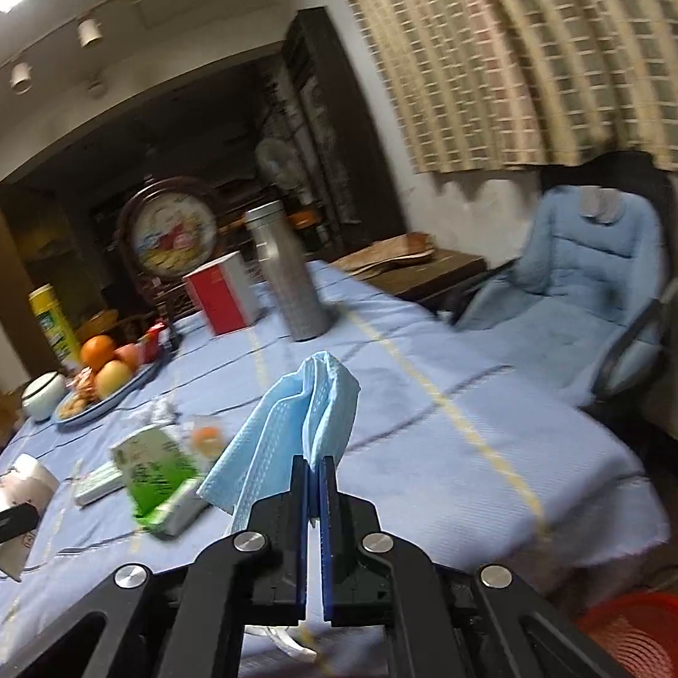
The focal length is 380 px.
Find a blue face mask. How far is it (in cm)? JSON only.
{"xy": [305, 415], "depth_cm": 13.7}
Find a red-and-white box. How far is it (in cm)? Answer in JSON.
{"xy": [219, 287], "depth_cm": 72.6}
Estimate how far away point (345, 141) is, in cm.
166.1
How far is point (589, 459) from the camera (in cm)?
20.7
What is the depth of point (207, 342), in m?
0.782
